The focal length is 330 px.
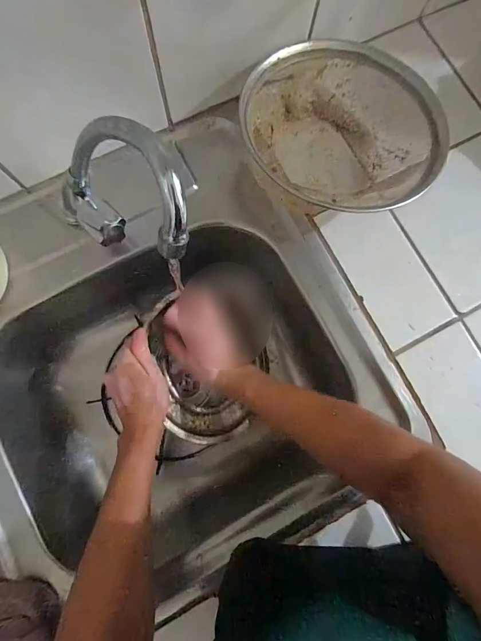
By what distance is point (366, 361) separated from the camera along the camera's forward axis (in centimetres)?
41.4

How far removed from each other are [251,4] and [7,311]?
461 mm

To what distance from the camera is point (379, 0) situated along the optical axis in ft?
1.40

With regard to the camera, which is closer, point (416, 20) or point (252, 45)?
point (252, 45)

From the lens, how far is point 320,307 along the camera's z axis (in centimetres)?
42.7

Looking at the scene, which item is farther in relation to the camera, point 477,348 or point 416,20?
point 416,20

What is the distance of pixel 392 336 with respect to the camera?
0.41 meters

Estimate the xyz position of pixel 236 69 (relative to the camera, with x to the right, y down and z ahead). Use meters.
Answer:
(-0.006, -0.322, 0.426)

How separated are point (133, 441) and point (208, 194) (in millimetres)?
318

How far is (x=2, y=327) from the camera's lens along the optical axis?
41.2cm

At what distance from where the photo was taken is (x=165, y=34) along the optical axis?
35.8cm

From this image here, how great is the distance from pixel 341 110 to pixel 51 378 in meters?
0.54

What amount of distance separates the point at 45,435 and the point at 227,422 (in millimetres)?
245

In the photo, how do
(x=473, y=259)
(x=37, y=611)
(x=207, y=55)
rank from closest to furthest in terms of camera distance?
(x=37, y=611) → (x=207, y=55) → (x=473, y=259)

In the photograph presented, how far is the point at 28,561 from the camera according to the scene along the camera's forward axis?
35.7 centimetres

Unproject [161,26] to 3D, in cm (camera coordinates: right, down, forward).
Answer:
(-8.3, -31.0, 35.0)

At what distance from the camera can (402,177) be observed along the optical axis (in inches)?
15.89

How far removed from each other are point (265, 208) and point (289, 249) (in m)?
0.06

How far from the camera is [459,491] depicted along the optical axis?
10.29 inches

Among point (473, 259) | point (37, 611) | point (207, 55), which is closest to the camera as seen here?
point (37, 611)

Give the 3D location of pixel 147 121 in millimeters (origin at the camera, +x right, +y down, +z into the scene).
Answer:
(-121, -260, 434)

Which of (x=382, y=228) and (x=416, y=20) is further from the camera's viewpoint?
(x=416, y=20)

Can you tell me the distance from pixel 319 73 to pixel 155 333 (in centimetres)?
40.2
